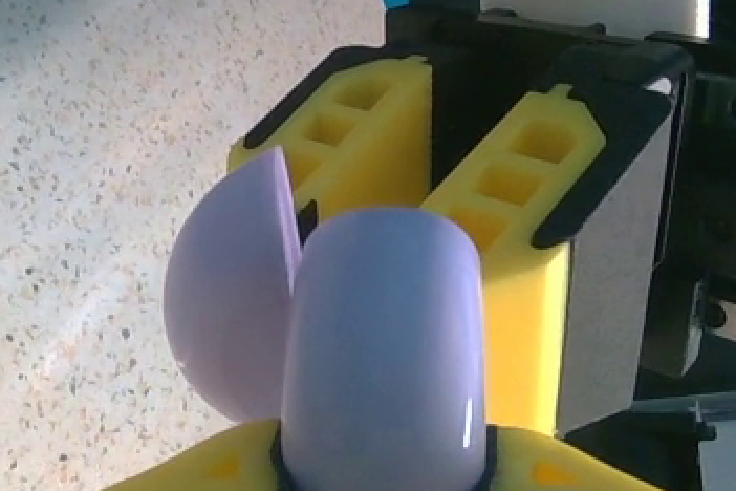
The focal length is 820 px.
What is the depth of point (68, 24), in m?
0.283
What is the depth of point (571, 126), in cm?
13.4
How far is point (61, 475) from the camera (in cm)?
24.2
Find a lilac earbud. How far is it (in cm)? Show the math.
Pixel: (384, 361)
Edges: (284, 423), (483, 423)
Apparent span = 483 - 284 = 199 px
Physical span ≈ 1.8 cm
Distance from the camera = focal length · physical span / apparent span = 820 · 1.8 / 199 = 7.4 cm
